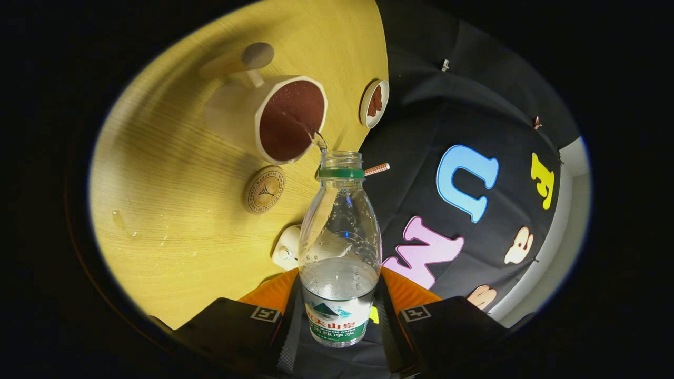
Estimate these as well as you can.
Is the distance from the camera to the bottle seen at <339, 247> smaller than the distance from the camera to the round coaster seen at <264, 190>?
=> Yes
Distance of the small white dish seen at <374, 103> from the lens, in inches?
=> 19.1 in
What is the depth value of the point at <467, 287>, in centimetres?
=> 53.3 cm
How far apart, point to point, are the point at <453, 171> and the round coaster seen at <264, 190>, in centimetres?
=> 68.4 cm
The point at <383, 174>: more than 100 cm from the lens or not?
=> No
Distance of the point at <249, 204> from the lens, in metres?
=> 0.241 m
